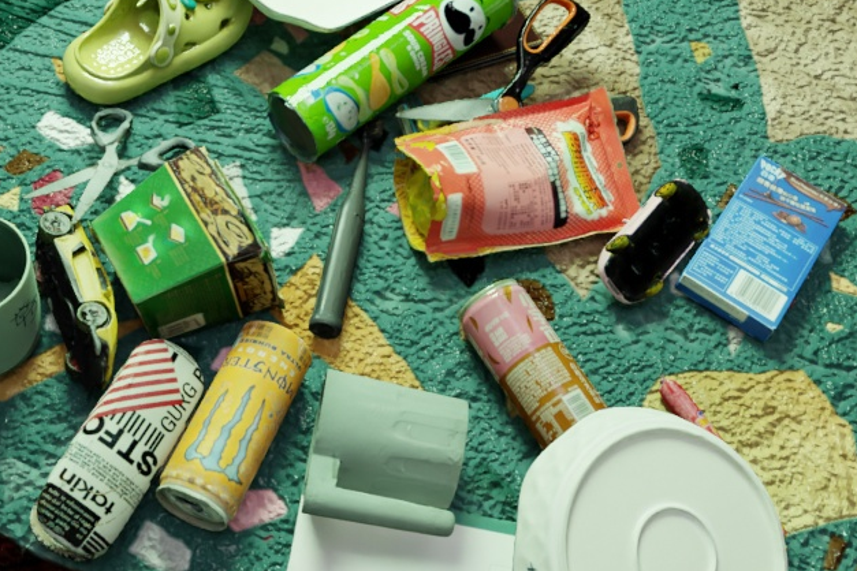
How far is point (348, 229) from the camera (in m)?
1.01
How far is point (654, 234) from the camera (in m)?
1.01
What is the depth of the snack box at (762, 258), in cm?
105.0
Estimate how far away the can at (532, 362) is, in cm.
94.1
